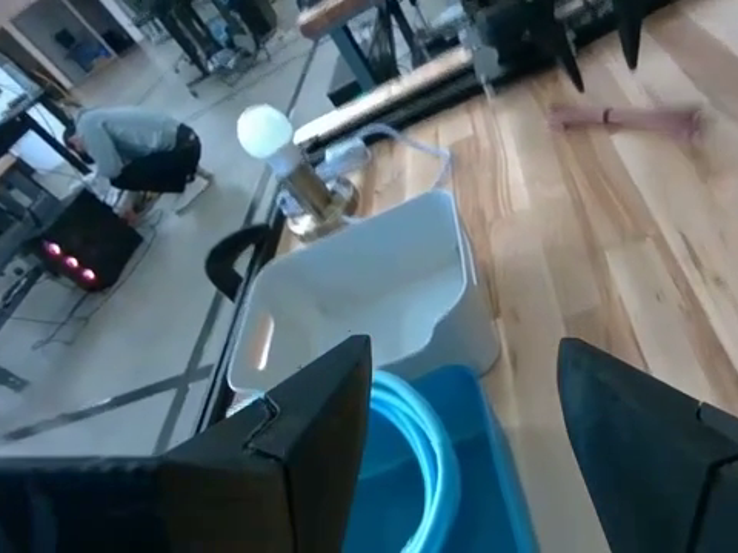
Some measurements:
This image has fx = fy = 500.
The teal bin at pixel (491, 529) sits 22.3 centimeters from the gripper's fingertips.
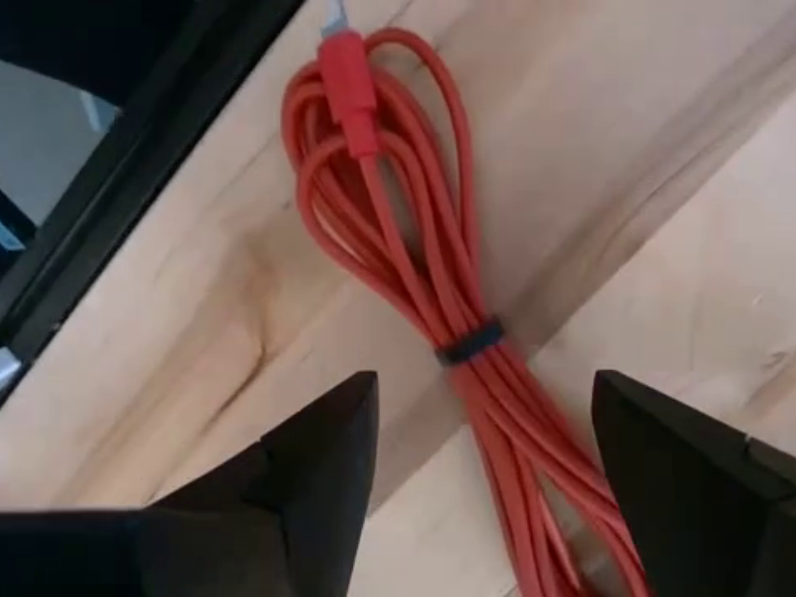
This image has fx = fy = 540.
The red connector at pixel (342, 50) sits 7.2 centimeters from the gripper's fingertips.
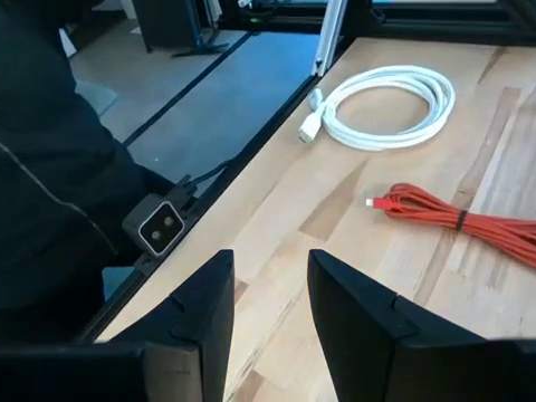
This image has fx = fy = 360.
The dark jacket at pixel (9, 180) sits 40.8 centimeters from the gripper's fingertips.
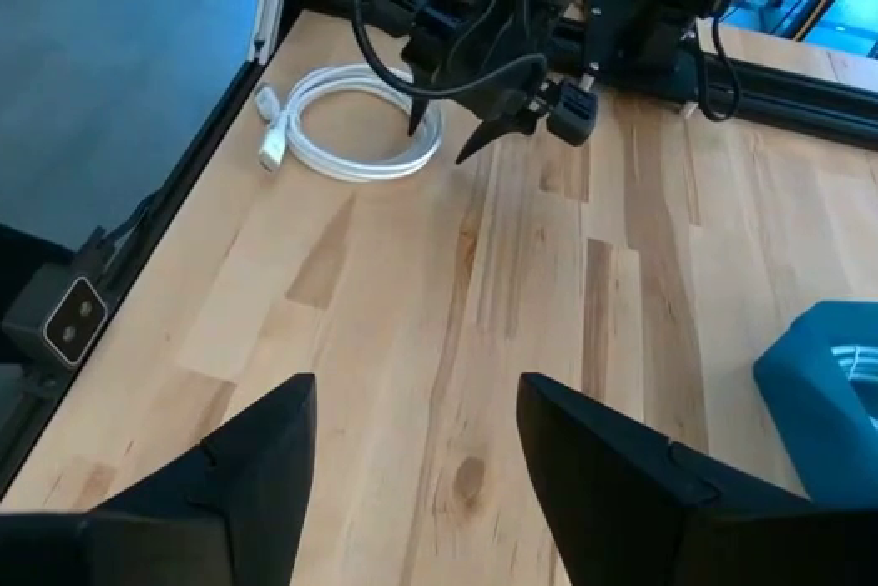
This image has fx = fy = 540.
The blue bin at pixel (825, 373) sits 33.9 centimeters from the gripper's fingertips.
